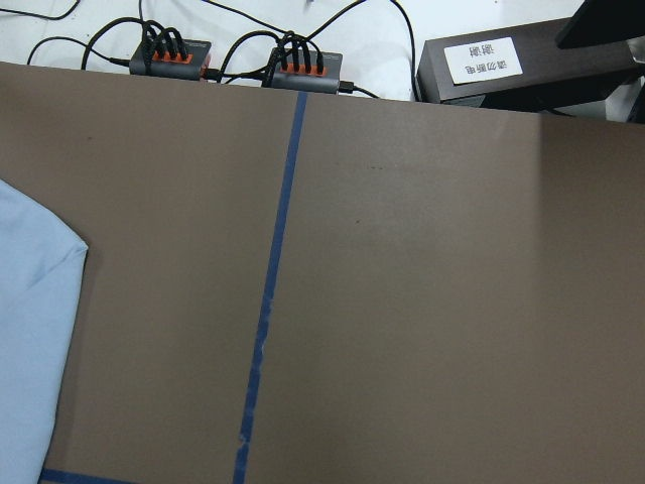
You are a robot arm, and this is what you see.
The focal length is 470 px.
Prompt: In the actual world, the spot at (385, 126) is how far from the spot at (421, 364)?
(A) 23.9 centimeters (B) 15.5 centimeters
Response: (A) 23.9 centimeters

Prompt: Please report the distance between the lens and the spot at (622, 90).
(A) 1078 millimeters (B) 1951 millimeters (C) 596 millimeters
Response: (C) 596 millimeters

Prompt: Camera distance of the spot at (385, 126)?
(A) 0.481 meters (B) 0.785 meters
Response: (A) 0.481 meters

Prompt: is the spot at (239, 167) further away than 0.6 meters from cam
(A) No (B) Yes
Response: (A) No

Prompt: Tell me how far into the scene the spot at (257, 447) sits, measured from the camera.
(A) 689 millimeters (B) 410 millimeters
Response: (B) 410 millimeters

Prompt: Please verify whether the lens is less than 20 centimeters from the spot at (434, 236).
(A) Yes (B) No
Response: (B) No

